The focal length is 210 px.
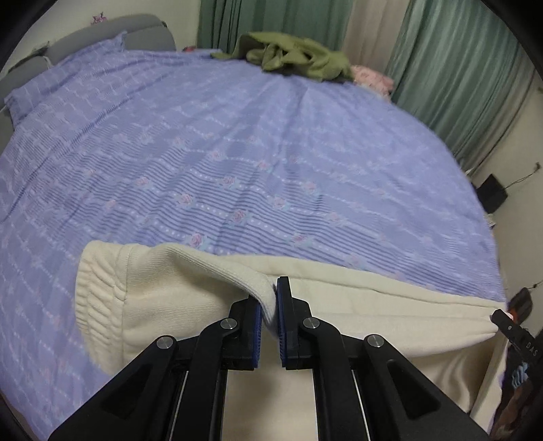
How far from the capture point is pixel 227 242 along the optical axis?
0.836ft

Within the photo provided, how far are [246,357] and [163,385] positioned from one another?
0.031 meters

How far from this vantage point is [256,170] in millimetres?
327

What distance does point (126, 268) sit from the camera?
113 mm

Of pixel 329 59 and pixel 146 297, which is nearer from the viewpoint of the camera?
pixel 146 297

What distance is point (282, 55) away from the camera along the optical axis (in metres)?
0.716

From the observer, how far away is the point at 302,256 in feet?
0.853

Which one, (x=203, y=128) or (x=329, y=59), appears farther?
(x=329, y=59)

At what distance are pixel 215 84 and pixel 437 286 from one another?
791mm

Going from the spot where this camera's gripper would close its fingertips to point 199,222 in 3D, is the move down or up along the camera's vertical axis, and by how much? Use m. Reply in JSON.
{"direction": "up", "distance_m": 0.046}

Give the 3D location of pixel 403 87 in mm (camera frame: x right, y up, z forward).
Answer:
(1164, 1243, 1208)

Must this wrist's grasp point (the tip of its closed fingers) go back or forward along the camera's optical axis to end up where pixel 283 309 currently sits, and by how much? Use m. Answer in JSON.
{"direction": "back", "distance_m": 0.041}

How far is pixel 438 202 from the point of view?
417mm

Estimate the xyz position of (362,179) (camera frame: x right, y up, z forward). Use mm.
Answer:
(179, 99, 367)

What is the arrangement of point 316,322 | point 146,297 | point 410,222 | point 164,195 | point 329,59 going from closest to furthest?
point 316,322
point 146,297
point 164,195
point 410,222
point 329,59

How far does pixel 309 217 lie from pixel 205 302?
0.212 metres

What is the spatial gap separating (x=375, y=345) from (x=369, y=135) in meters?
0.594

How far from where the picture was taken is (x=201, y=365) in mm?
54

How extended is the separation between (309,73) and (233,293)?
1010 millimetres

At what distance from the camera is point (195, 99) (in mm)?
454

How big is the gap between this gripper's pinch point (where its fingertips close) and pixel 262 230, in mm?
144

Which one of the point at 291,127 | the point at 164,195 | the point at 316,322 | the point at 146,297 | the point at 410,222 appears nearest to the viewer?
the point at 316,322

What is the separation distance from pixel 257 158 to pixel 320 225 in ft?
0.517

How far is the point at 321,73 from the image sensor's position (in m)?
0.762

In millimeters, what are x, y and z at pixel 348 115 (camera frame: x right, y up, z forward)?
(254, 372, 564)

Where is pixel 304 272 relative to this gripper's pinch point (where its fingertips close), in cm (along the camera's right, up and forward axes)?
(4.1, -1.4, 10.8)

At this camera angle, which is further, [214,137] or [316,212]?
[214,137]
